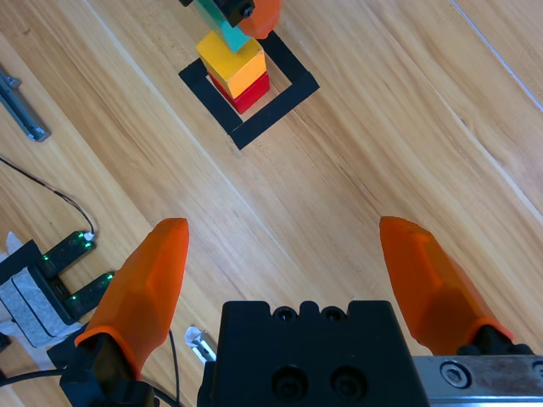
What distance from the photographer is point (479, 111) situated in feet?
1.06

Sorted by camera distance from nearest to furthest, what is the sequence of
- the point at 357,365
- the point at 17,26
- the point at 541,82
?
the point at 357,365 → the point at 541,82 → the point at 17,26

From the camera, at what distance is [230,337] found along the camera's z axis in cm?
7.4

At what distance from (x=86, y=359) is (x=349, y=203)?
28.6 cm

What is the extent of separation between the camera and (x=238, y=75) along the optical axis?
0.26 metres

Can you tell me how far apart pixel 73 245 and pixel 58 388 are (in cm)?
15.5

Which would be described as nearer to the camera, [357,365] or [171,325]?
[357,365]

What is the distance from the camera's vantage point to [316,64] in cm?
33.2

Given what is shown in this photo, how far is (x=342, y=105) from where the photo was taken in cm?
33.1

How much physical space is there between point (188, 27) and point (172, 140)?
0.383ft

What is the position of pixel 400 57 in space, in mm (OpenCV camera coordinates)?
(129, -153, 328)

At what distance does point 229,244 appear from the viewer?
1.105 feet

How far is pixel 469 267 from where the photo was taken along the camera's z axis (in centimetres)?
32.7

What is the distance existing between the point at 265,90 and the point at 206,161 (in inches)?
3.63

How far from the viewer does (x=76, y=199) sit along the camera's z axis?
34.3 cm

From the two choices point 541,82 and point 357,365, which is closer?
point 357,365

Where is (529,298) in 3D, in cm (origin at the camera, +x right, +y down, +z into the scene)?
(25.4, 8.7, 32.4)

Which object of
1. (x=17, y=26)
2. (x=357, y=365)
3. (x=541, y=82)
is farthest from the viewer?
(x=17, y=26)

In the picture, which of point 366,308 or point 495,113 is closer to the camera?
point 366,308

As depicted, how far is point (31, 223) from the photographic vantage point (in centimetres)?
34.5

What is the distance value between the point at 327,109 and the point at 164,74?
0.17m

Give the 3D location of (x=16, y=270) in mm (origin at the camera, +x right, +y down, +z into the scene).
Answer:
(-267, 62, 345)

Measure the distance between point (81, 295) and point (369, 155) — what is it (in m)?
0.32
